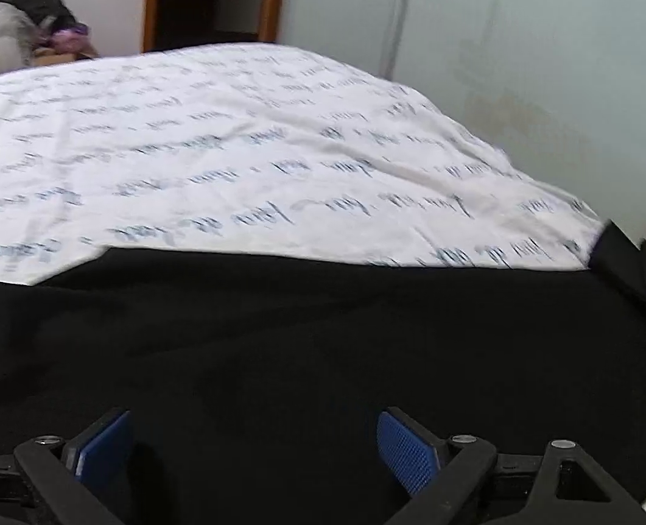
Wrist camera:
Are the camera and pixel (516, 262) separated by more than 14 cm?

Yes.

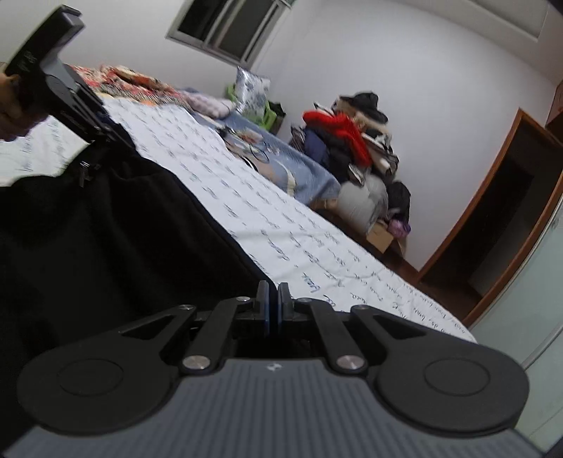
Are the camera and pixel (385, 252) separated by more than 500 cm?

No.

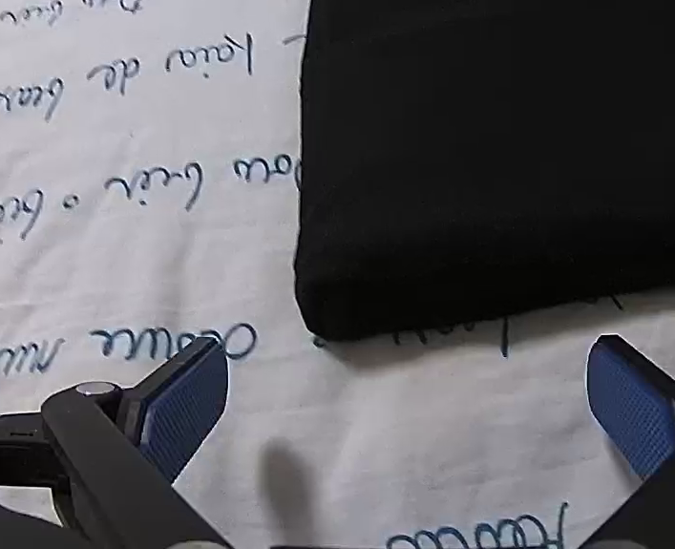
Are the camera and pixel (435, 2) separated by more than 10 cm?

Yes.

